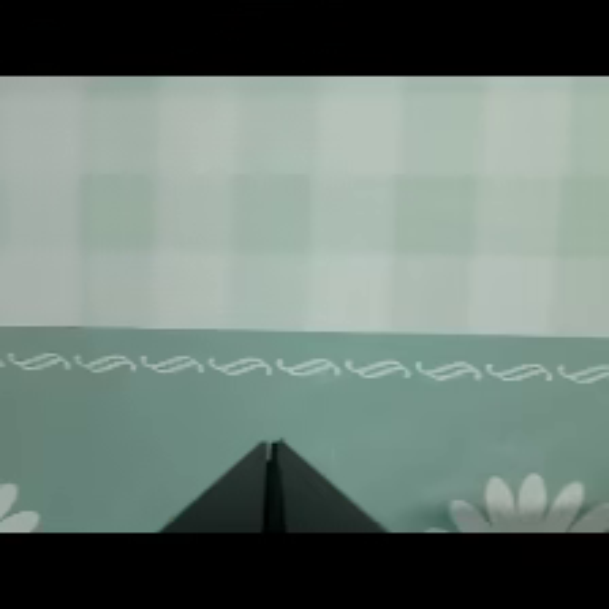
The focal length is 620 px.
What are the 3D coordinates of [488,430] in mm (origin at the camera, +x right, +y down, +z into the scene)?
(122, 51, 342)

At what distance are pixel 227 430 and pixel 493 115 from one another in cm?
21.8

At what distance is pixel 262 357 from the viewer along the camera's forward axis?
343 millimetres

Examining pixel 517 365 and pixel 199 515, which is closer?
pixel 199 515

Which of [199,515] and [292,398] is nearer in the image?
[199,515]

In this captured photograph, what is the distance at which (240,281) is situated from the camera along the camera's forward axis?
1.113ft

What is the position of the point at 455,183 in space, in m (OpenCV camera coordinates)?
(0.100, -0.081, 0.326)

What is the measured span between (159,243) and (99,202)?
39 millimetres

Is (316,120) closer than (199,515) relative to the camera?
No

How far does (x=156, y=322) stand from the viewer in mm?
344

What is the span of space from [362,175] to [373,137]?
20 millimetres

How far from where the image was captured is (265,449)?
0.19 metres

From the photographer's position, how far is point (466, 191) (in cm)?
32.7

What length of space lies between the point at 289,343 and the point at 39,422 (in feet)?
0.49

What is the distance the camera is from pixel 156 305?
0.34m

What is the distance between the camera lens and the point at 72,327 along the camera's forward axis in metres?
0.35

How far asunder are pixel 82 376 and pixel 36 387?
0.03 meters

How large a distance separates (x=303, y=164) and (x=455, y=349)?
0.422ft

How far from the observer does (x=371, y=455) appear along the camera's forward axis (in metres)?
0.35

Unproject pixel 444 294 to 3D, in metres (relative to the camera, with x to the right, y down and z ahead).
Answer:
(0.097, -0.023, 0.334)

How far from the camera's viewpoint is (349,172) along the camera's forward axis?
0.33 m
